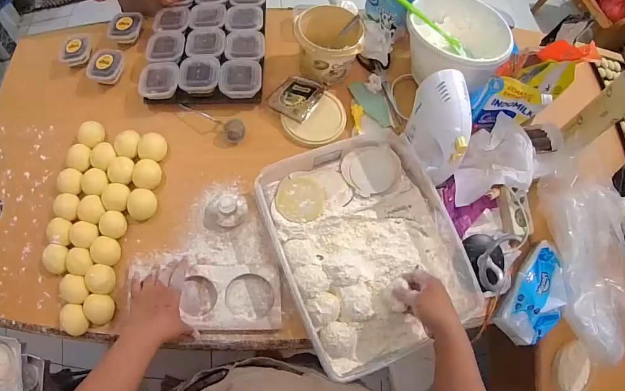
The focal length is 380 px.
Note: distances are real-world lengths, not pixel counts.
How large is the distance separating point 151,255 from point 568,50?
2.866 feet

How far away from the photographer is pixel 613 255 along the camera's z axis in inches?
25.72

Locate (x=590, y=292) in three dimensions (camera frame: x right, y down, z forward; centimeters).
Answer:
(54.9, 19.3, 58.0)

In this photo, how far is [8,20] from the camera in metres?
1.382

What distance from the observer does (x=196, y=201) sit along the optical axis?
646 mm

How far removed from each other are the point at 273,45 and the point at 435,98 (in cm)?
38.2

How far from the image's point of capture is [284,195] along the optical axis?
636mm

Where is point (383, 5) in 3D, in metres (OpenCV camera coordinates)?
(0.162, -0.407, 0.741)

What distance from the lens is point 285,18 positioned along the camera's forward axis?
2.561 ft

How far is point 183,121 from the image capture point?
2.260 ft

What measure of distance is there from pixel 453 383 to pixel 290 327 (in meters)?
0.281

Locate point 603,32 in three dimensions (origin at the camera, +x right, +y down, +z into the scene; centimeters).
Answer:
(167.2, -86.5, 152.1)

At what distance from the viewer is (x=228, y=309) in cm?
59.0

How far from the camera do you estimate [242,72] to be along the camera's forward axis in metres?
0.696

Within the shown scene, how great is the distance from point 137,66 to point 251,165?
1.184 feet

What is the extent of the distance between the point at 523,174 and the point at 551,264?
18.5 centimetres

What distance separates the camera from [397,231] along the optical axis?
657 millimetres
